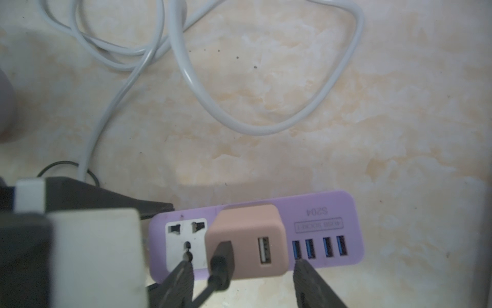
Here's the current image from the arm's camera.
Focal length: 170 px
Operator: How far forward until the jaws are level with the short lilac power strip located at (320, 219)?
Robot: Roughly 2.4 centimetres
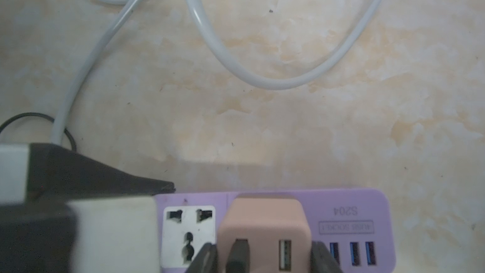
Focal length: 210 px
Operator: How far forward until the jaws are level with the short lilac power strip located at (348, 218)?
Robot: Roughly 2.3 centimetres
